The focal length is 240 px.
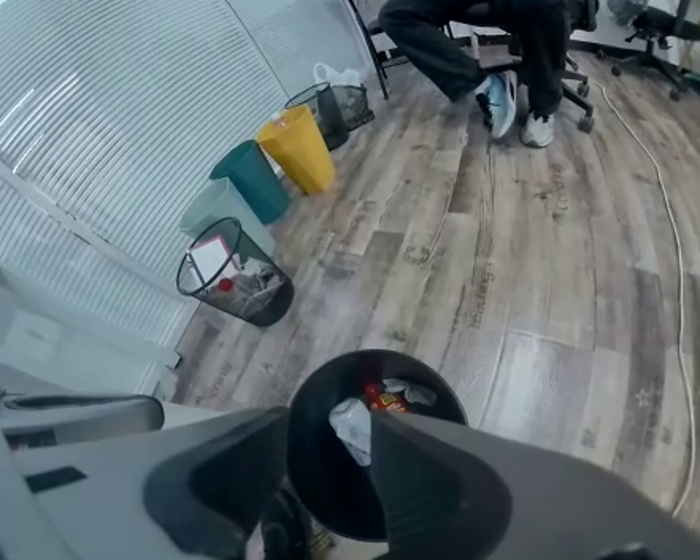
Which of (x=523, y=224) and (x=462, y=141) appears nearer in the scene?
(x=523, y=224)

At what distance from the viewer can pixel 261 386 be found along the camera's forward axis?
1.855ft

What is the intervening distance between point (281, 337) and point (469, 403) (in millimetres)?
478

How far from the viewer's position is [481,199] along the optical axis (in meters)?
0.614

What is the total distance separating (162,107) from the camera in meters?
0.582

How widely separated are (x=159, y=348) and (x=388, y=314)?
31.58 inches

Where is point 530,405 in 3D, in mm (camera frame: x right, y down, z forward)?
(338, 224, 350)

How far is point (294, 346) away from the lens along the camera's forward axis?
1.946ft

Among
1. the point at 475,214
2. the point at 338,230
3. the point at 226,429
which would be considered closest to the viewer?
the point at 226,429

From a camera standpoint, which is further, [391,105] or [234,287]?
[391,105]

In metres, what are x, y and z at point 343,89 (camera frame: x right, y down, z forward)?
(-0.018, -0.891, 0.961)

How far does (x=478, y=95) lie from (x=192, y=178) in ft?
3.453

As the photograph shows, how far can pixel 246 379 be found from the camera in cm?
58.9

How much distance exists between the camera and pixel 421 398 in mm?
381

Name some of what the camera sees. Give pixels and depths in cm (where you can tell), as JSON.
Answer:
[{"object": "red wrapper", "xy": [381, 398], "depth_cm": 40.6}, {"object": "trash", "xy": [353, 424]}, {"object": "white cable", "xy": [684, 351]}, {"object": "black bin", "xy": [378, 359]}]

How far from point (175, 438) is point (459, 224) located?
0.674 m

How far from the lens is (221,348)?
0.680m

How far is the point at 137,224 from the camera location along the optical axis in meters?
0.618
